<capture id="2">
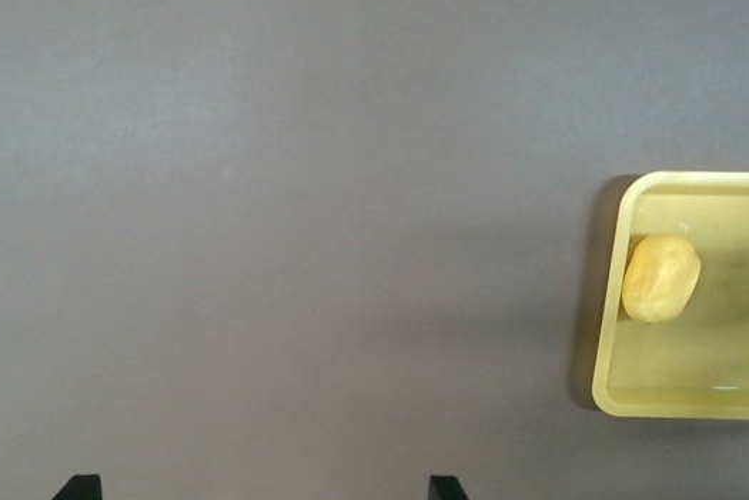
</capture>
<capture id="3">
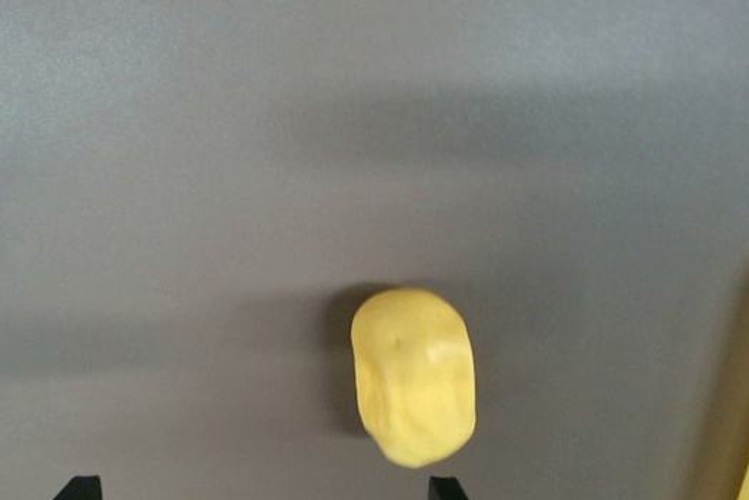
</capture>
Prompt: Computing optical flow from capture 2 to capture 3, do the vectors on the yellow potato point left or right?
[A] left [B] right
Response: A

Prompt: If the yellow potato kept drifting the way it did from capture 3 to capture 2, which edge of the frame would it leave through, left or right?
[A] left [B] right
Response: B

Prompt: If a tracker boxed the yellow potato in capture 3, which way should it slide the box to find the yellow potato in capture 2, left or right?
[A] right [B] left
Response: A

